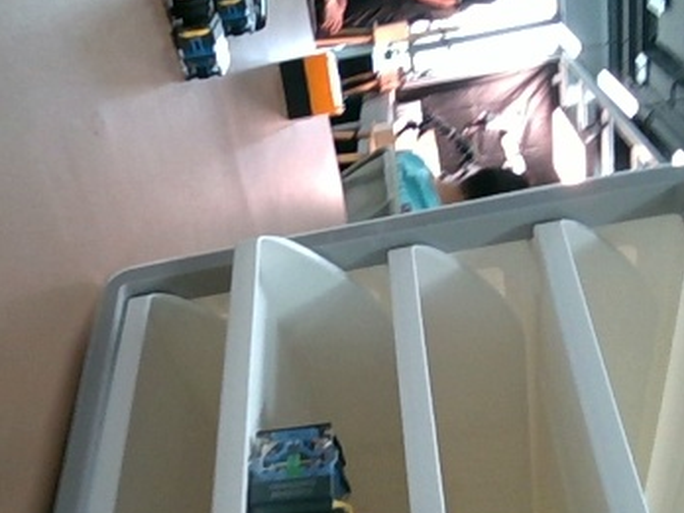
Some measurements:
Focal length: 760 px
[INFO] point (x=148, y=213) depth value (millimetres): 460
[INFO] point (x=146, y=362) observed depth (millimetres): 350
[INFO] point (x=293, y=350) distance to camera (millimetres): 373
[INFO] distance between point (x=146, y=362) and point (x=148, y=213) (millimetres): 137
[INFO] camera range to point (x=79, y=396) (millimetres): 332
[INFO] nearer item, point (x=6, y=10) vs point (x=311, y=451): point (x=311, y=451)
